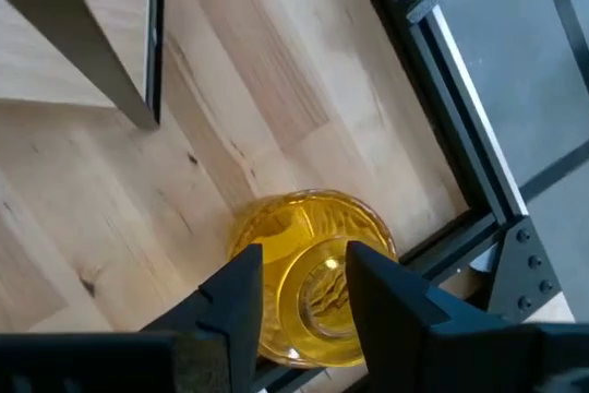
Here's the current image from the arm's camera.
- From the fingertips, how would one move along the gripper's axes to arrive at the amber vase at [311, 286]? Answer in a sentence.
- The fingertips need to go 0 cm right, 2 cm down and 1 cm forward.
